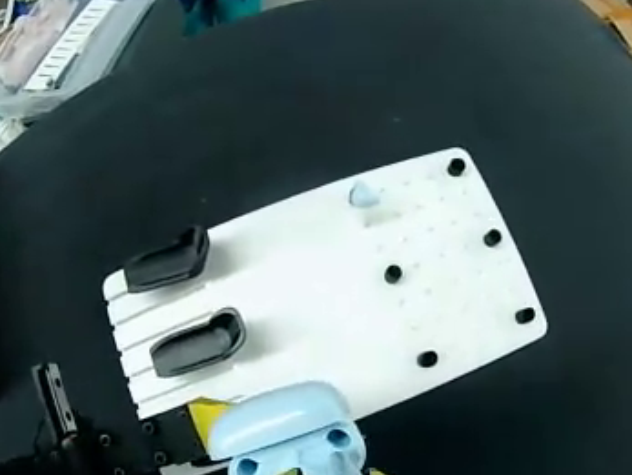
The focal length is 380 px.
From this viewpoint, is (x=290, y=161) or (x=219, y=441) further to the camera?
(x=290, y=161)

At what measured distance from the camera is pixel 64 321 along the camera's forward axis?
0.263 m

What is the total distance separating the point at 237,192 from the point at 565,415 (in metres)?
0.306

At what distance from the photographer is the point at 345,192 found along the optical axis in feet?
0.905

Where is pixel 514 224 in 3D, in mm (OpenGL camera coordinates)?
(154, 16, -275)

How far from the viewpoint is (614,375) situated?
0.760ft

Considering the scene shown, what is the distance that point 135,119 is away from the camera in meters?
0.325

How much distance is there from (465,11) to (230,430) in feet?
1.520

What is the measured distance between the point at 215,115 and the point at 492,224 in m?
0.242

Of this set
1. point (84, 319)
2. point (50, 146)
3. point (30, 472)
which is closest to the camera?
point (30, 472)

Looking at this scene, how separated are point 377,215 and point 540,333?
14.6 cm

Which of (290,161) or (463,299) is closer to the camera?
(463,299)

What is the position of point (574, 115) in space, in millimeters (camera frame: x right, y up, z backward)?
(255, 142, -317)

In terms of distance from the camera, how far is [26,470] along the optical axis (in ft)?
0.328

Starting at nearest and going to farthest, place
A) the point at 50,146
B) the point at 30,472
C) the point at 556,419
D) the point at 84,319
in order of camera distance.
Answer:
the point at 30,472 < the point at 556,419 < the point at 84,319 < the point at 50,146

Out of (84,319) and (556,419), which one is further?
(84,319)

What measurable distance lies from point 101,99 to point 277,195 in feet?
0.772

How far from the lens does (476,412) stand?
0.750 ft

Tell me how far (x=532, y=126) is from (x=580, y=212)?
0.296 feet

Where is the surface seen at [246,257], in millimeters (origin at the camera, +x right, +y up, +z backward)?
(-47, -13, -262)

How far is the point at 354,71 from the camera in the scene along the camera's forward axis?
1.082 ft

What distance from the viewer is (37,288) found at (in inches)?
10.82

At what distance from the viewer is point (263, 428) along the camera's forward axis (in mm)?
105
